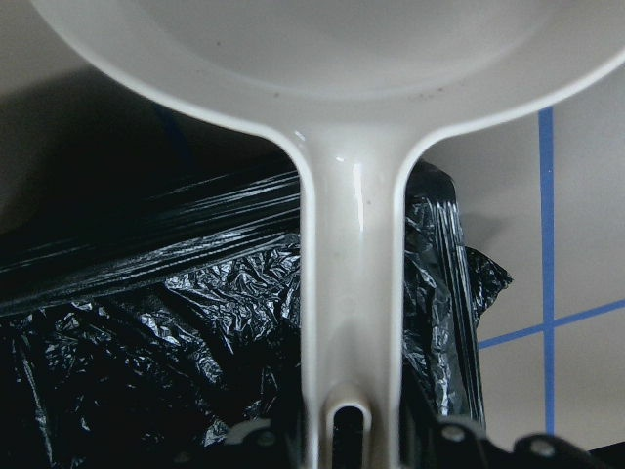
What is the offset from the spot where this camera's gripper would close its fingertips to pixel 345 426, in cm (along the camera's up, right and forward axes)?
(0.0, -0.3, -2.4)

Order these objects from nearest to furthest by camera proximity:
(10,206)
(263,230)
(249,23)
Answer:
(249,23) → (263,230) → (10,206)

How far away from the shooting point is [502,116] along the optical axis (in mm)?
129

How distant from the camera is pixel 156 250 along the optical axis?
0.21 metres

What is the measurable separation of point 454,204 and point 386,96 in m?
0.07

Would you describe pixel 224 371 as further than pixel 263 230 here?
Yes

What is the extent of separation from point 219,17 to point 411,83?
77 mm

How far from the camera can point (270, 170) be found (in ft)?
0.76

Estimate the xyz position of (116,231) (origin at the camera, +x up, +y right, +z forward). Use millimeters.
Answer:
(3, -101, 233)

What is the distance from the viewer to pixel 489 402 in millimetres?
462

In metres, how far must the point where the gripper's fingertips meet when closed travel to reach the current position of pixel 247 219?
0.10

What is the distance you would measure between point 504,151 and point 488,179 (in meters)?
0.02

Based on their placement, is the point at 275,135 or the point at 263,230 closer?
the point at 275,135

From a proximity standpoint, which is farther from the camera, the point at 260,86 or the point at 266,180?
the point at 266,180

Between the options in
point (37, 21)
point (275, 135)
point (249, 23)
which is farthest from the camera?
point (37, 21)

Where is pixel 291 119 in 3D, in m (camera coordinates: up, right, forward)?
(0.037, -0.007, 0.145)

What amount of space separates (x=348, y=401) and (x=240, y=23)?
0.14 metres

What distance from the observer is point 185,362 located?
0.35m

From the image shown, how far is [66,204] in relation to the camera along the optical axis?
0.30 m

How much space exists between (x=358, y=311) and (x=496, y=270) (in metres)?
0.22

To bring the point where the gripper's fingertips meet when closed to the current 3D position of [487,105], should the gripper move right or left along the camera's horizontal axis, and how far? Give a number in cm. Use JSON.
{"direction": "right", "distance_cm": 4.2}

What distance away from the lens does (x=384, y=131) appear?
0.444ft

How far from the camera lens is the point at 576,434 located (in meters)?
0.51

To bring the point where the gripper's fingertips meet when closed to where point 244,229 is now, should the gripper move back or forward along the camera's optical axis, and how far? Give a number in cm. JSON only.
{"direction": "forward", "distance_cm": 5.9}

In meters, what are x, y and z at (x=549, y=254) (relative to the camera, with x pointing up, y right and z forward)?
(-0.015, 0.192, 0.369)

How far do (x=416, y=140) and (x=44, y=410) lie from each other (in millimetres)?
331

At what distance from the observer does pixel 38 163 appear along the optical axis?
0.29 m
